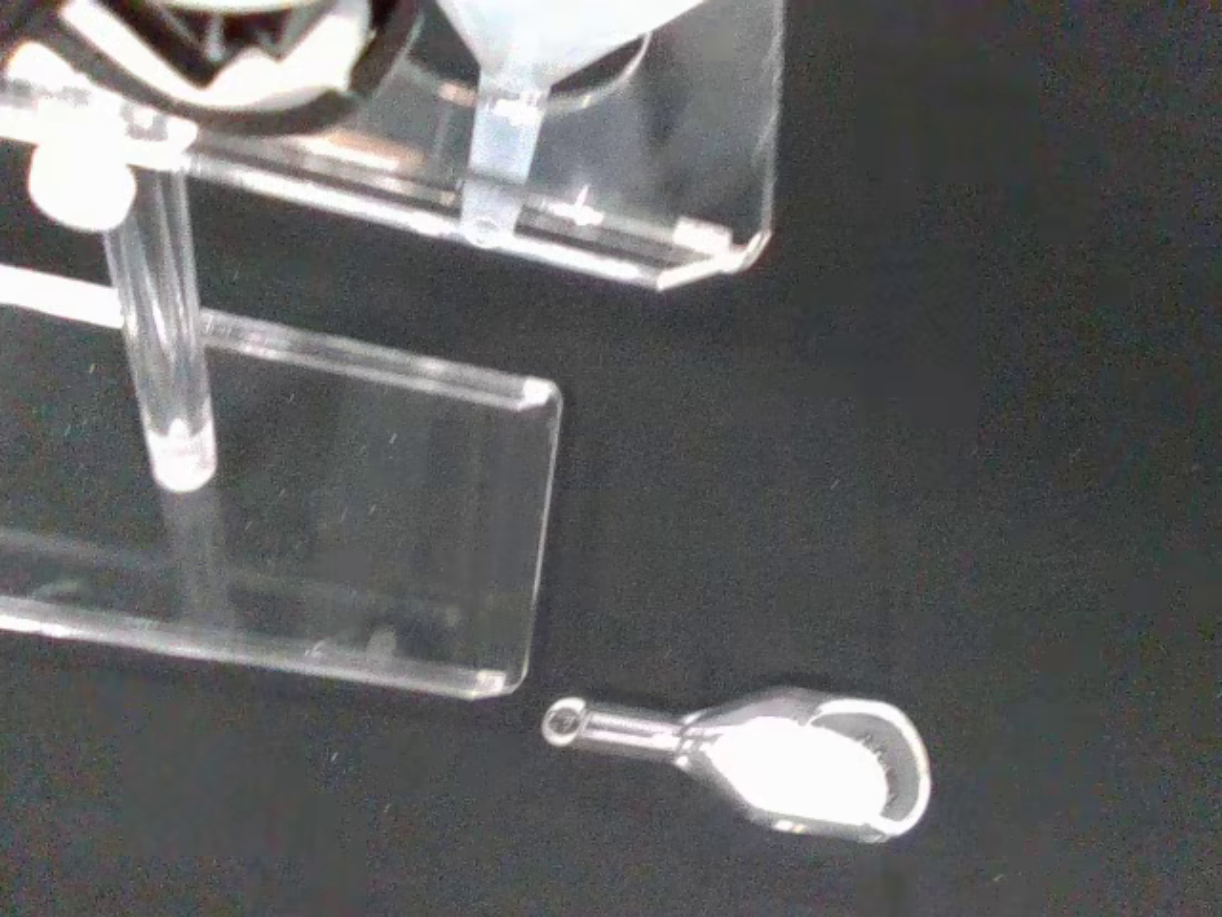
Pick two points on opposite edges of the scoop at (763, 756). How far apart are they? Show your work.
Real size: about 11.0 cm
Endpoints: (540, 728), (930, 777)
Apparent size = sqrt((930 - 540)^2 + (777 - 728)^2) = 393 px
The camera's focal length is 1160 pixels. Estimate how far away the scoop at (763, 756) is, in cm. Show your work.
Depth = focal length * real size / apparent size = 1160 * 11.0 / 393 = 32.5 cm
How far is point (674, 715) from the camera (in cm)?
32.7
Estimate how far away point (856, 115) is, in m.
0.451
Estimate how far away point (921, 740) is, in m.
0.344
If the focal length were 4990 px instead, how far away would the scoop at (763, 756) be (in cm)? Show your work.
Depth = focal length * real size / apparent size = 4990 * 11.0 / 393 = 139.7 cm
